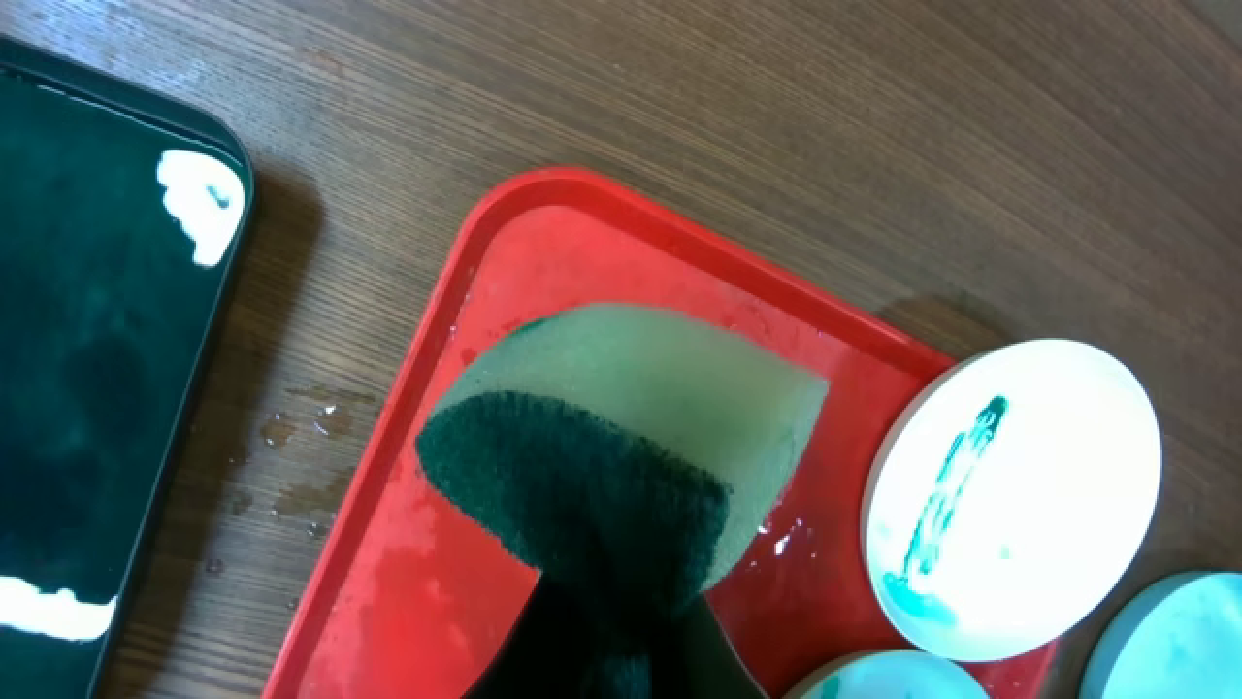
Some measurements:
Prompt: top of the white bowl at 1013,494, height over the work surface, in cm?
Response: 4.1

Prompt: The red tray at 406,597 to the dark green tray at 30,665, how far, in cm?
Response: 13.9

